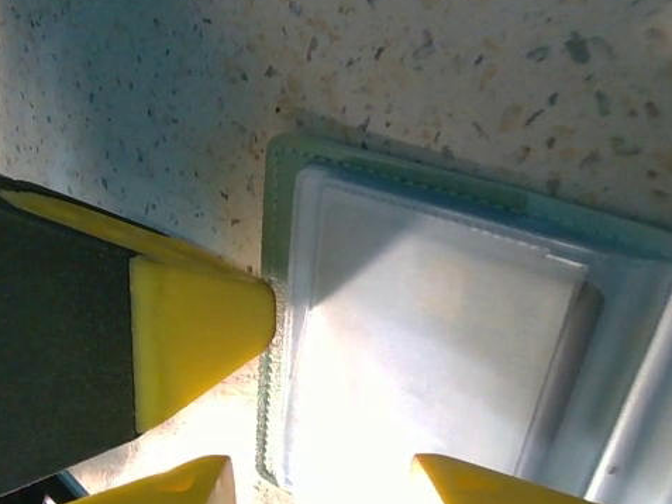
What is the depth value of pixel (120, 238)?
Somewhere near 10.6 centimeters.
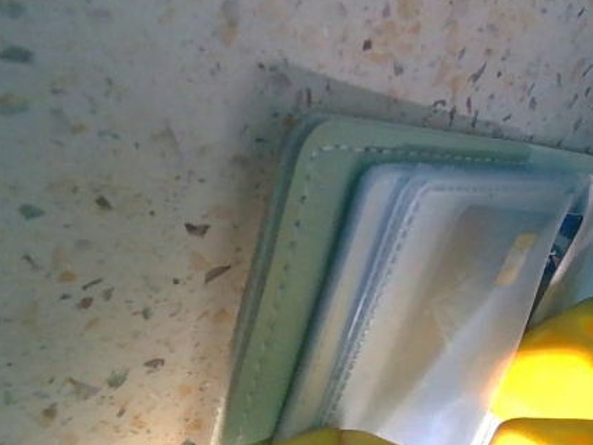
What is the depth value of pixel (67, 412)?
Somewhere near 6.8 centimeters.
